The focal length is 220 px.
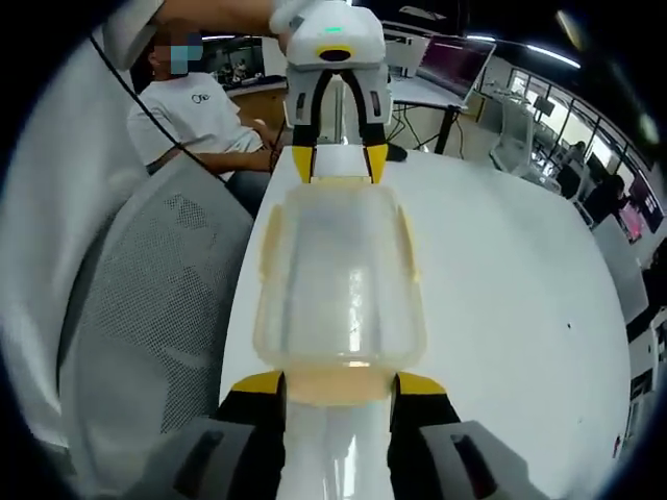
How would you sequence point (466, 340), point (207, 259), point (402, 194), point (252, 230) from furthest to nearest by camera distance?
1. point (402, 194)
2. point (252, 230)
3. point (207, 259)
4. point (466, 340)

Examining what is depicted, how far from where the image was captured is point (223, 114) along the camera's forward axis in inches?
25.28

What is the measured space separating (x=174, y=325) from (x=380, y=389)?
0.765 ft

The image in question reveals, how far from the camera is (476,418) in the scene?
0.582 ft

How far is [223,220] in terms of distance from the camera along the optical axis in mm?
303

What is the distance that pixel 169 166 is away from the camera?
0.722 ft

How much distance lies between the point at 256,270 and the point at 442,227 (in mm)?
306

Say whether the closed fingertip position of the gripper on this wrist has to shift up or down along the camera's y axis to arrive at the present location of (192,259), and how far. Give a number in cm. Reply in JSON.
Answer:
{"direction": "up", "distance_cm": 6.1}

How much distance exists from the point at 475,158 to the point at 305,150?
2.793 meters

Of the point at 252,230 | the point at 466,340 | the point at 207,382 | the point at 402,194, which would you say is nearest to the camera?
the point at 207,382

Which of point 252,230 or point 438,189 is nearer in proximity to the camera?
point 252,230

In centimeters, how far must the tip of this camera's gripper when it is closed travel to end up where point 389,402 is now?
13.0

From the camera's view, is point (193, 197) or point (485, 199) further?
point (485, 199)

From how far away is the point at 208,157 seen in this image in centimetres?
56.1

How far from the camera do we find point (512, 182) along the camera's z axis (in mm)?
472

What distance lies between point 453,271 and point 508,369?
6.79 inches

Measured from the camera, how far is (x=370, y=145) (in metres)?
0.184

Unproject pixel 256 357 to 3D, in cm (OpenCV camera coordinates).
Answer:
(-9.0, 10.8, 22.6)

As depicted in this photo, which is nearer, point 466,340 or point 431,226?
point 466,340

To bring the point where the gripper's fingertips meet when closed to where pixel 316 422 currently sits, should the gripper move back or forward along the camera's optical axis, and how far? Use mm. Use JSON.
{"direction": "forward", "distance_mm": 61}

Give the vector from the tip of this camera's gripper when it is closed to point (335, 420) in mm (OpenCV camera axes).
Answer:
(-11, 110, 63)

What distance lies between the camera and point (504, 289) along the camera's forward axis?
0.908 ft

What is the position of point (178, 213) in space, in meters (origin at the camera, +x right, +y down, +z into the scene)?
(-0.206, -0.068, 0.231)

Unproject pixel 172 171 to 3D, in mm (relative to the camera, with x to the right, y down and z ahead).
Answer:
(-226, -130, 224)

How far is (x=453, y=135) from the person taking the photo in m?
2.328

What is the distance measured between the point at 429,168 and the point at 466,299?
0.338 metres

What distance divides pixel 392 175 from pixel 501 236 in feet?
0.854
